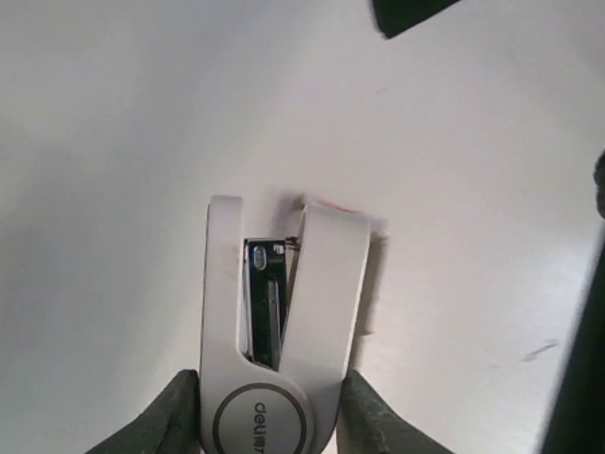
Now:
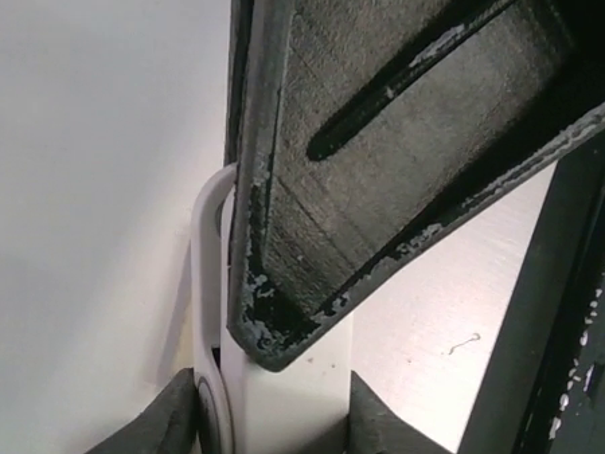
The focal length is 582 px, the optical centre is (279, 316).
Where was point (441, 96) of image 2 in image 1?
out of view
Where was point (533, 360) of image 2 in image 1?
[598, 369]
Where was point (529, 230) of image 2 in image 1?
[598, 235]
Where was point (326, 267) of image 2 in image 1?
moved
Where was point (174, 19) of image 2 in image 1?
out of view
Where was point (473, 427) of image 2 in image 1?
[548, 437]
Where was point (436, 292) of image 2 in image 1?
[519, 293]
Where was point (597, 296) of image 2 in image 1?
out of view
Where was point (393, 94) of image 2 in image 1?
moved
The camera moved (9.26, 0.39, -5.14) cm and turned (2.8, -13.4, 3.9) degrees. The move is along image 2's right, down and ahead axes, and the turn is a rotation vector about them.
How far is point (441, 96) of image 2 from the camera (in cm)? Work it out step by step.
Match in image 1: out of view, so can't triangulate
Depth: about 9.2 cm
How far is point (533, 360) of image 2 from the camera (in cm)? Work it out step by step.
Match in image 1: (598, 369)
Lens distortion: small
Without the rotation = (598, 369) rotated by (-2.8, 13.4, -3.9) degrees = (813, 379)
Shift in x = 813 - 533 = 280 px
Pixels from centre = 813 - 279 = 534 px
Depth = (focal length * move right - pixels from centre * move ahead) / shift = (582 * 9.26 - 534 * (-5.14)) / 280 = (5389.32 - (-2744.76)) / 280 = 8134.08 / 280 = 29.1 cm
